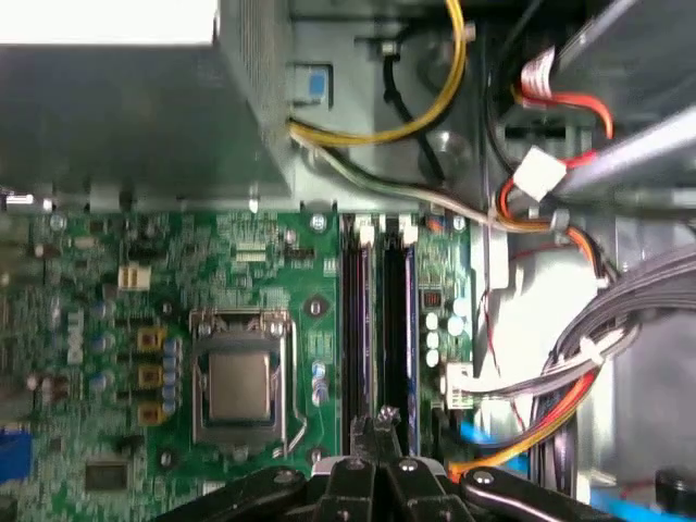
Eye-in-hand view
Which one is less deep in the scene, the processor socket @ (240, 384) or the spot at pixel (468, 492)?
The spot at pixel (468, 492)
Kindly provide the distance between the spot at pixel (617, 380) and the processor socket @ (240, 384). Answer in centimeters.
Approximately 20.6 cm
Give me the depth of the spot at pixel (220, 335). Answer in centimeters.
Approximately 21.4 cm
From the camera's point of view, is the spot at pixel (61, 348) or the spot at pixel (176, 39) farther away?
The spot at pixel (61, 348)
Between the spot at pixel (176, 39) and the spot at pixel (468, 492), what's the distance? Answer in centimeters.
Approximately 11.2 cm
What's the range from the camera to the spot at pixel (276, 282)? Answer in centimeters.
Approximately 22.0 cm
Please compute the straight-line distance between the spot at pixel (220, 335) and the spot at pixel (203, 363). Answer in centimeters.
Approximately 1.6 cm
